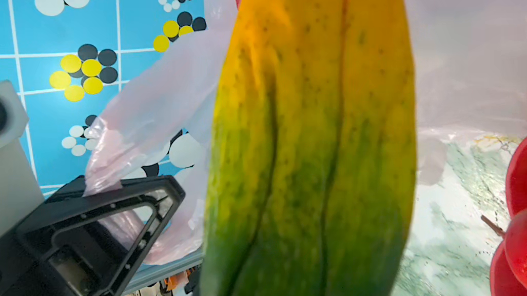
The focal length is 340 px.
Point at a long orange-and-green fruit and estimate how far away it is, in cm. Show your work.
Pixel: (312, 116)
Opposite edges: (210, 161), (415, 178)
Span in pixels = sqrt((415 - 210)^2 + (178 - 161)^2) = 206 px
Physical span: about 4.0 cm
Distance from the camera = focal length * physical span / span in pixels = 340 * 4.0 / 206 = 6.6 cm
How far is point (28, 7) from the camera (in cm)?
47.8
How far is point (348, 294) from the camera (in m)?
0.063
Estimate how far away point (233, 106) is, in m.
0.066
